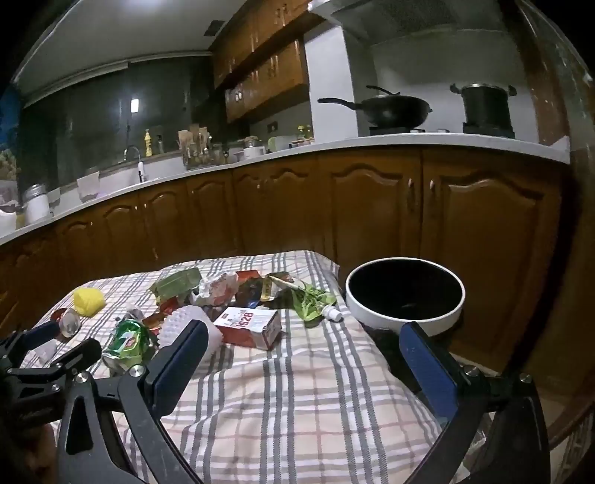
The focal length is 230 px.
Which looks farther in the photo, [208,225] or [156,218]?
[208,225]

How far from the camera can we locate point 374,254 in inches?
33.22

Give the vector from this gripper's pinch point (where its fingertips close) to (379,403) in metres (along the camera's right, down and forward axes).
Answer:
(0.073, 0.105, 0.050)

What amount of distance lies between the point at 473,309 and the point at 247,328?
2.232ft

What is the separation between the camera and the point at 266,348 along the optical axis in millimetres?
271

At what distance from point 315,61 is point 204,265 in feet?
4.342

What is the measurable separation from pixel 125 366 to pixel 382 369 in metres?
0.327

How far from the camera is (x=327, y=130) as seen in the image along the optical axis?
1181mm

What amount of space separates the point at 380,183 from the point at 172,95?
7.291 feet

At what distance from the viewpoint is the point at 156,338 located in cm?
26.4

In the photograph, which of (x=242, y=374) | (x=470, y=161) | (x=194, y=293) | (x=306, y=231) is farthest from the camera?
(x=306, y=231)

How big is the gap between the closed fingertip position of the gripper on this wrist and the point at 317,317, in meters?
0.206

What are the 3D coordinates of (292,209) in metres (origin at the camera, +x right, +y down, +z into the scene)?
(-0.048, -0.242, 1.175)

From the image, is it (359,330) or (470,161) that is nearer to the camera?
(359,330)

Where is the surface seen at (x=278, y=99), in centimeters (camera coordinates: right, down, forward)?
(-17.9, -118.3, 142.9)

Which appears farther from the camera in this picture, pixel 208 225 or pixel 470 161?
pixel 208 225

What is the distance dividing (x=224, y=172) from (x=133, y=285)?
3.977 ft

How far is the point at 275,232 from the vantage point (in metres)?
1.404

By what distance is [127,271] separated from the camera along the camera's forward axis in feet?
4.018

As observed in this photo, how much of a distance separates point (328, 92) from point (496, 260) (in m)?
1.177

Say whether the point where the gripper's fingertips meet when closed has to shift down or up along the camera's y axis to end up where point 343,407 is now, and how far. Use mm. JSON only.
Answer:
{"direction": "down", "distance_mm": 108}

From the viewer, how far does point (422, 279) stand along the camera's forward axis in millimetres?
389

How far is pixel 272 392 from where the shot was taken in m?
0.210

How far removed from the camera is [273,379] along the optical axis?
0.222m

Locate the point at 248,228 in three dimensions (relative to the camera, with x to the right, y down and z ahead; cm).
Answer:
(-40.8, -21.3, 170.9)

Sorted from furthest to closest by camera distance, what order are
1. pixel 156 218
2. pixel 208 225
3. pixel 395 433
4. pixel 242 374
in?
pixel 208 225
pixel 156 218
pixel 242 374
pixel 395 433

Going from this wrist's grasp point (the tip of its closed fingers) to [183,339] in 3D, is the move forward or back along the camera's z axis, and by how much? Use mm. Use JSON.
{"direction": "back", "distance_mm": 44}
